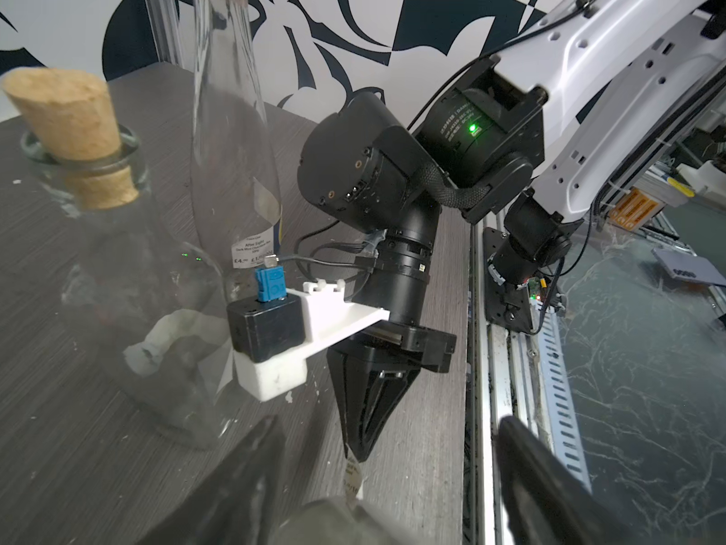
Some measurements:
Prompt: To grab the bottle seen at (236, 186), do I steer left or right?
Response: left

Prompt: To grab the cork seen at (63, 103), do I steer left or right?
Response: left

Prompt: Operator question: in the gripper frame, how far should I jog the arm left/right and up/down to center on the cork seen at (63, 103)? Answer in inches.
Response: 3.5 to the left and 3.4 up

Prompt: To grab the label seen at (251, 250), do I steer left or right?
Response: left

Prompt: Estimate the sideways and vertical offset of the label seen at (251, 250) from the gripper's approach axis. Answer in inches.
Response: 4.8 to the left and 1.1 down

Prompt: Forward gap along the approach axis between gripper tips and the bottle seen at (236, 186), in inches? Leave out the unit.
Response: 6.8

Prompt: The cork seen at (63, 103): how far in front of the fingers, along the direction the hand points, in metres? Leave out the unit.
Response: 0.031

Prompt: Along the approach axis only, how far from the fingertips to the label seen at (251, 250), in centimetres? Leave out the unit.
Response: 18.9

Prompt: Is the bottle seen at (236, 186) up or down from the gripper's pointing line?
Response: up

